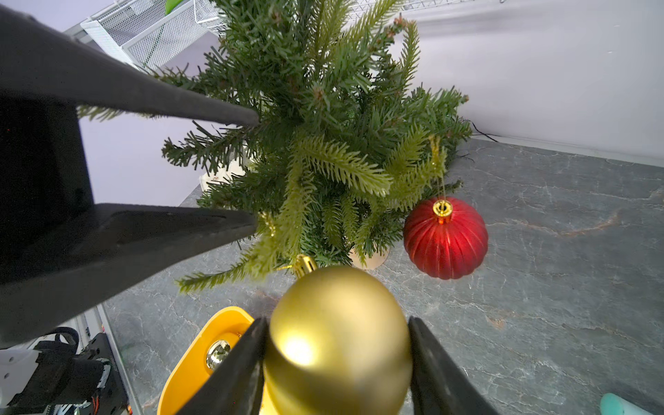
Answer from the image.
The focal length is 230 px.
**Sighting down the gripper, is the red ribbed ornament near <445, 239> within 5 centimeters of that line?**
no

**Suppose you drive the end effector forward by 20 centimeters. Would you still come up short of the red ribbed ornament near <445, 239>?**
no

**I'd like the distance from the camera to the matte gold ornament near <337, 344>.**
I'd estimate 7.1 centimeters.

